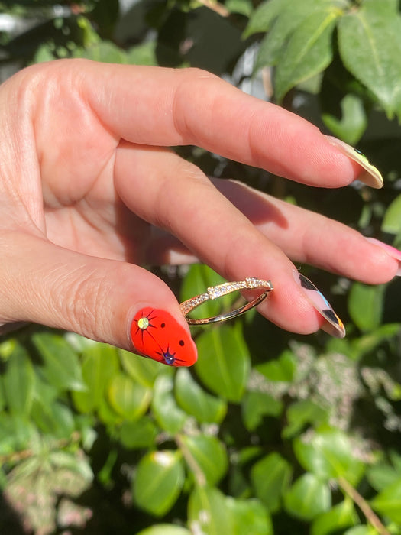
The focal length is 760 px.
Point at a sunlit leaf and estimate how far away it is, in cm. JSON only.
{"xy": [223, 361], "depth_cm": 34.6}
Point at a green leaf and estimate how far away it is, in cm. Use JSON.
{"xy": [305, 52], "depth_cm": 27.8}
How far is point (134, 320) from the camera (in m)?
0.230
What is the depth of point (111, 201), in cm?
33.1
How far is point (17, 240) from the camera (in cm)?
25.6
